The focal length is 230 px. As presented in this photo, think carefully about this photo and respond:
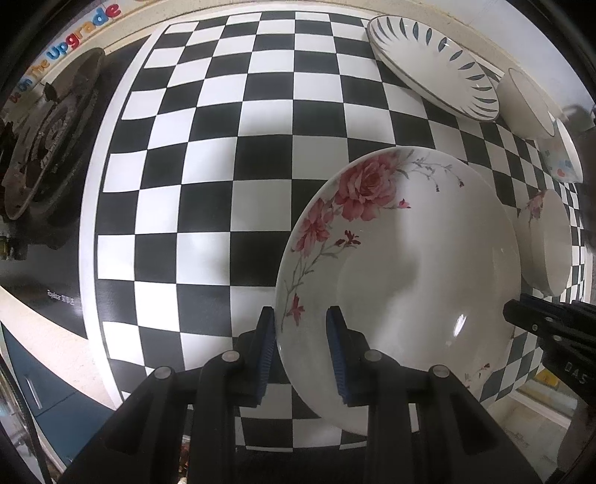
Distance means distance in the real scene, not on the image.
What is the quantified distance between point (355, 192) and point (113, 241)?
0.198 metres

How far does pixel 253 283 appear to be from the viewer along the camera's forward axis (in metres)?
0.161

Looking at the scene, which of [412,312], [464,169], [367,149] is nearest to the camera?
[464,169]

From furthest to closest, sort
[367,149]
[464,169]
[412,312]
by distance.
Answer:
[367,149] > [412,312] > [464,169]

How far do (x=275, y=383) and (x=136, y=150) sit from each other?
23.7 centimetres

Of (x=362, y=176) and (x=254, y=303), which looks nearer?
(x=362, y=176)

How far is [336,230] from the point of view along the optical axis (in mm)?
130

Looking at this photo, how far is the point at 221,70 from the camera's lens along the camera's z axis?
164mm

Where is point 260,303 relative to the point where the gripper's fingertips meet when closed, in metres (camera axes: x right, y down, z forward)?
(-0.028, 0.002, 0.029)

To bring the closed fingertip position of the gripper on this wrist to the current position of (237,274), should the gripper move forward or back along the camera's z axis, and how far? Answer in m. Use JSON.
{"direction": "forward", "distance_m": 0.030}

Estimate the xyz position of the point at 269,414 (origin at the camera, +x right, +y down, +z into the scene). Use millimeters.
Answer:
(-26, 138, 158)

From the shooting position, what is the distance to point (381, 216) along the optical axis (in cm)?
14.1

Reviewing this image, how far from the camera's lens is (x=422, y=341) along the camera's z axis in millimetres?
146

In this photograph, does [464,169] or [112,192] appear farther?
[112,192]

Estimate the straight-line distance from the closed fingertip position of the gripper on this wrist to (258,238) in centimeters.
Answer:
6.3

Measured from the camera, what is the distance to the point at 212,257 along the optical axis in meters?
0.159

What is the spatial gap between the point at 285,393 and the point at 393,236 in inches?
5.78

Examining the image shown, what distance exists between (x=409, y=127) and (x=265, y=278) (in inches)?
7.48

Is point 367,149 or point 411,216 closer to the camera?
point 411,216

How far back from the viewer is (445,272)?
148 millimetres

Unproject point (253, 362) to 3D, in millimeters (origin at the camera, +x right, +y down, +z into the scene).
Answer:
(-17, 41, 77)

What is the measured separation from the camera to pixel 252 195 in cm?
16.3

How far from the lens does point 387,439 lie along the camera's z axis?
40mm

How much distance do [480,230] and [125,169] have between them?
0.988ft

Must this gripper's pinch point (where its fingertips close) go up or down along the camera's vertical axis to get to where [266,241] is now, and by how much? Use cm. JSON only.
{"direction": "up", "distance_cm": 4.3}

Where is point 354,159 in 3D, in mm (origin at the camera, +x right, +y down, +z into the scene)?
(45, -76, 170)

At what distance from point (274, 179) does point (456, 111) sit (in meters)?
0.214
